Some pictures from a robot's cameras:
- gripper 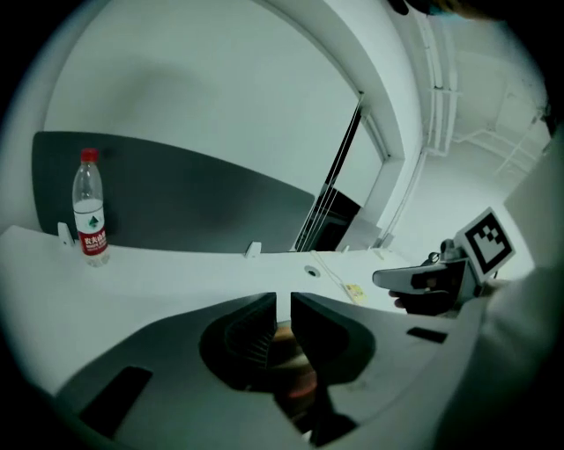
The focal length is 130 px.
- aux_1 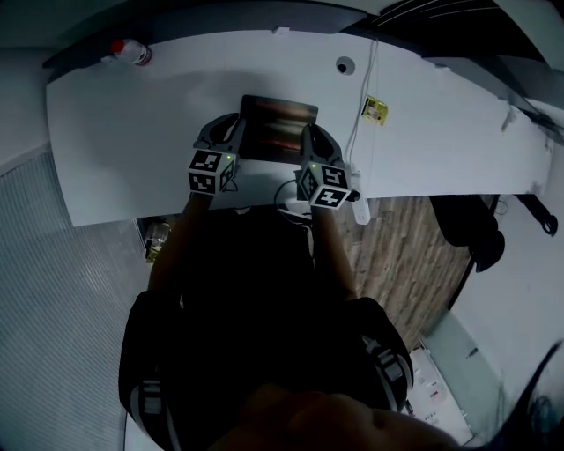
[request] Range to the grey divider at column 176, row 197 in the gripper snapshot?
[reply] Roughly 22.7 centimetres.
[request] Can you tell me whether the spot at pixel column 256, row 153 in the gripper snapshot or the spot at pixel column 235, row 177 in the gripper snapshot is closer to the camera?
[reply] The spot at pixel column 235, row 177 in the gripper snapshot.
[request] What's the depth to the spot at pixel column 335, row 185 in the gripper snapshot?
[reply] Roughly 85.8 centimetres.
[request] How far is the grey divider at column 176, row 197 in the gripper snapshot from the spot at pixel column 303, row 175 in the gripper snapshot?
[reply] Roughly 52.8 centimetres.
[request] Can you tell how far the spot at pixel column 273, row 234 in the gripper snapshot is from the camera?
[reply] Roughly 42.0 centimetres.
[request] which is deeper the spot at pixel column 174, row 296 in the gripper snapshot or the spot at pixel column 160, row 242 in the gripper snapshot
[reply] The spot at pixel column 160, row 242 in the gripper snapshot.
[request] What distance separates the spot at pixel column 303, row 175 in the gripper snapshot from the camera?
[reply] Roughly 60.7 centimetres.
